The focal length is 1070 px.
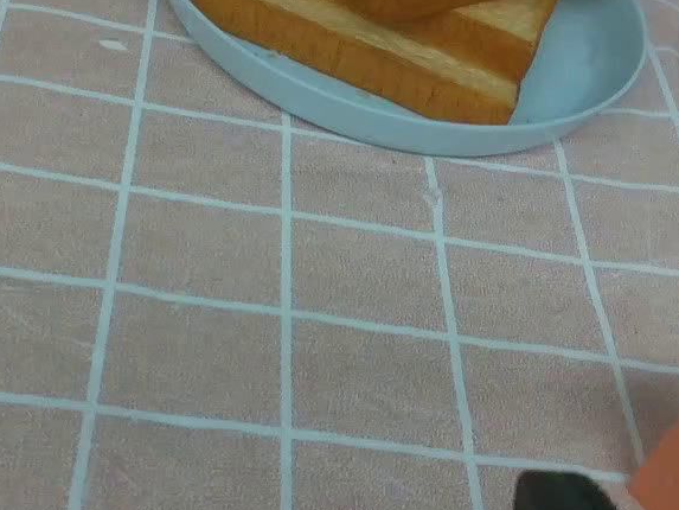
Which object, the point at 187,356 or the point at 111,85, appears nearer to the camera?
the point at 187,356

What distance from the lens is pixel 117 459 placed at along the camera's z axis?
255 mm

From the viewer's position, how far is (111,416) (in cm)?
26.3

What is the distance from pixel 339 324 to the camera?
0.31 meters

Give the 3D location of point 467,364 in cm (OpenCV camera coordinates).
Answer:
(3.7, 3.2, 31.1)

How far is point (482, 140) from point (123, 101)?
0.12 meters

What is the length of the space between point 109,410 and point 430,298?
4.27 inches

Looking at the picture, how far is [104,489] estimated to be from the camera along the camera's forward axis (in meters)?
0.25

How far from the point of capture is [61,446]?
0.831 feet

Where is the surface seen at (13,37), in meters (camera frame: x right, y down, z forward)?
(-0.112, -0.075, 0.365)

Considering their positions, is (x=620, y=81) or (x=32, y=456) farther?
(x=620, y=81)

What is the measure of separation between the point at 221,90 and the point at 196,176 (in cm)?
4.8

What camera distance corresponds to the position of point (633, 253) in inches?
14.52

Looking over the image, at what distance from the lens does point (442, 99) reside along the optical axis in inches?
14.36

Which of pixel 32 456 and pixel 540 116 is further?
pixel 540 116

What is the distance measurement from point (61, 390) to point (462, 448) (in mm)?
107

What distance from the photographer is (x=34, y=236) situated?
0.988 feet

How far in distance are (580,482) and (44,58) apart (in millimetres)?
293

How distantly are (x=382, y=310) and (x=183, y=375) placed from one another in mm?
68

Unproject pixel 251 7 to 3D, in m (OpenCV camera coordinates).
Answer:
(-0.030, -0.084, 0.367)

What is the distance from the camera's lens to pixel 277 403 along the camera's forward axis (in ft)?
0.92
